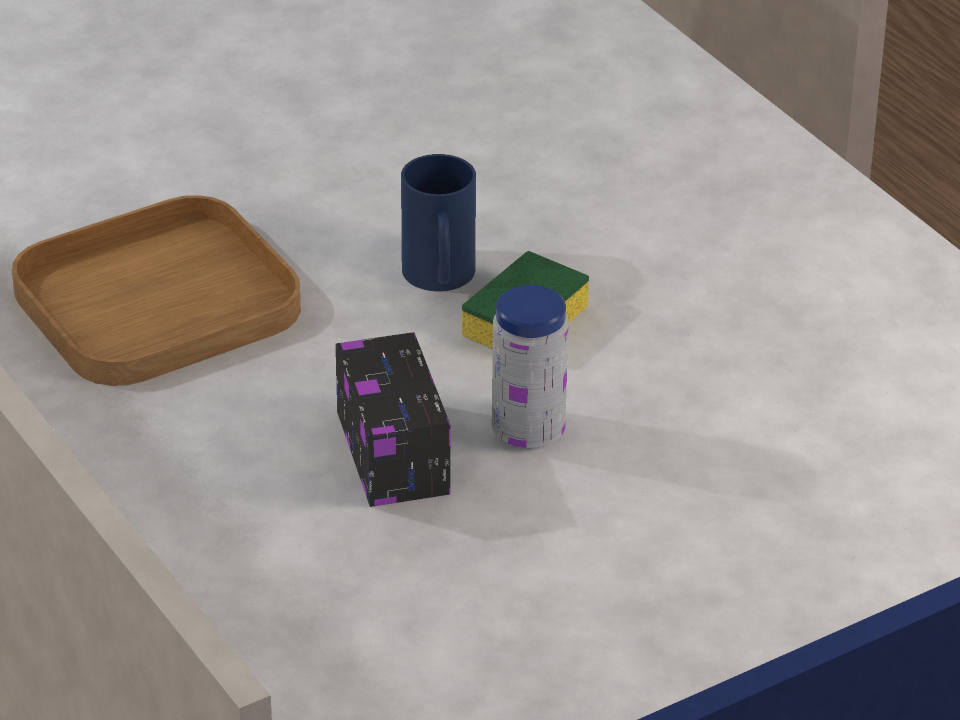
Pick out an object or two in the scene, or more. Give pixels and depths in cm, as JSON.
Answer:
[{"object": "mug", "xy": [438, 222], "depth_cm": 280.7}, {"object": "jar", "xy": [529, 367], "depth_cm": 263.1}]

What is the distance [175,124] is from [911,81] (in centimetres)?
170.1

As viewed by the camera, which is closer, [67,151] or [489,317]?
[489,317]

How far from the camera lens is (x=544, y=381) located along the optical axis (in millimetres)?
2643

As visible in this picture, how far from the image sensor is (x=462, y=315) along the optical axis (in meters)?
2.805

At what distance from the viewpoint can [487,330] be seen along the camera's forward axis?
2794 mm

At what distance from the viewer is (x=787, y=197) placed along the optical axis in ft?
9.847

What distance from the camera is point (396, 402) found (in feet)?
8.588

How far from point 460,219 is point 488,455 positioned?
0.850ft

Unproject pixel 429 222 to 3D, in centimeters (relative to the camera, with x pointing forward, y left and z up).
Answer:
(282.9, 4.6, 12.5)

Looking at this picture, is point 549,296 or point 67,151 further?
point 67,151

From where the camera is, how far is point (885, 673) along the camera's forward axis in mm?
2063

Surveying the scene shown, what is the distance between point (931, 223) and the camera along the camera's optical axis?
13.854 ft

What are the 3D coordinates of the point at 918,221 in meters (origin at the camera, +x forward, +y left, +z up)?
(2.971, -0.420, 0.133)

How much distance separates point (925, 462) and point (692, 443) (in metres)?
0.202

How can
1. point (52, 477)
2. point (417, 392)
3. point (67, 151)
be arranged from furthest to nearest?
1. point (67, 151)
2. point (417, 392)
3. point (52, 477)

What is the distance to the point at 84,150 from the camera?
3057 mm

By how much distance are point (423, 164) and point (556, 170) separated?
0.700ft
